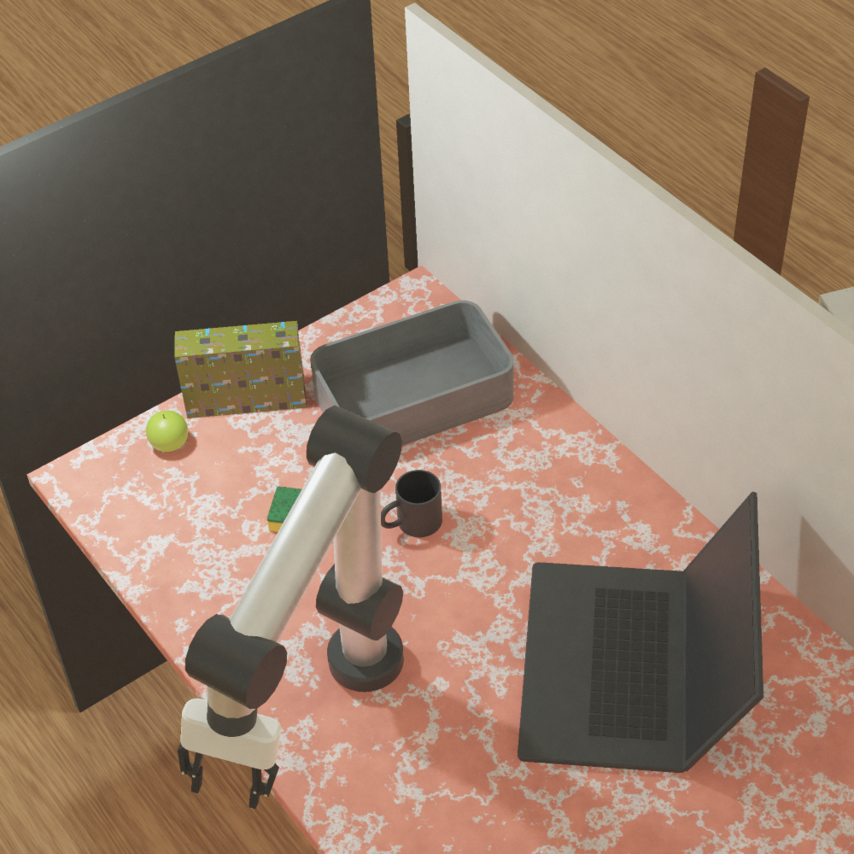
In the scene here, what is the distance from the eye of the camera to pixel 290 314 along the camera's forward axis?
127.01 inches

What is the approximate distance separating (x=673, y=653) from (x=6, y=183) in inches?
49.11

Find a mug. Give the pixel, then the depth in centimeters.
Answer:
(416, 504), 265.6 centimeters

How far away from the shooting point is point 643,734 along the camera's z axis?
8.020 ft

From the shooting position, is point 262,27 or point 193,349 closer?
point 193,349

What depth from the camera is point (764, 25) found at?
513.1cm

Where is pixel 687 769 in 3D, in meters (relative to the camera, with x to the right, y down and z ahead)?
(0.368, 0.483, 2.402)

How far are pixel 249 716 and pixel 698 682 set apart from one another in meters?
0.682

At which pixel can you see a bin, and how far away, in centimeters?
[418,371], 295.9 centimeters

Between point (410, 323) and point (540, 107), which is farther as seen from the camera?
point (410, 323)

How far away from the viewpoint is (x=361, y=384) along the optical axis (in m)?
2.943

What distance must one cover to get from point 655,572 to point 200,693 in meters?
0.720

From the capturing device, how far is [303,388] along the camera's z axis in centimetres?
287.8

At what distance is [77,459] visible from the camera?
112.37 inches

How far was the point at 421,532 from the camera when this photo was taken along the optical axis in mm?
2707

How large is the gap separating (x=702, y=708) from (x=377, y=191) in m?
1.230

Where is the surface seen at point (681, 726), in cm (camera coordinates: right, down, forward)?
(36.8, 43.2, 245.2)

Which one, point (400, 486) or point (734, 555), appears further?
point (400, 486)

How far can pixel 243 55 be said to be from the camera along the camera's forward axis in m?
2.771
